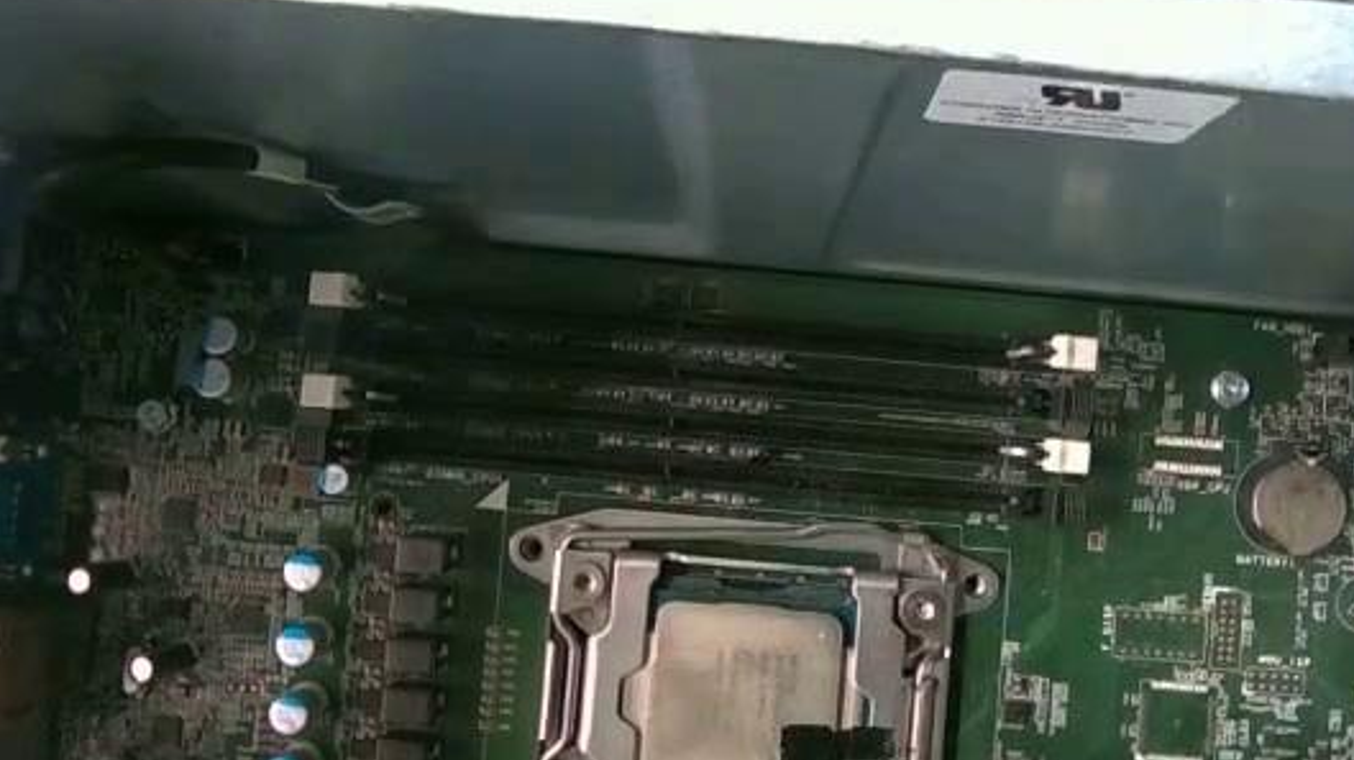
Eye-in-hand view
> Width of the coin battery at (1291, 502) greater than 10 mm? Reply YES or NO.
YES
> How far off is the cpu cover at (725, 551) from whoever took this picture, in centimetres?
21.3 cm
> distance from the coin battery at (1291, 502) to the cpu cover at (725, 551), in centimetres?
11.9 cm
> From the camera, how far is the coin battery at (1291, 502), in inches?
8.3 in
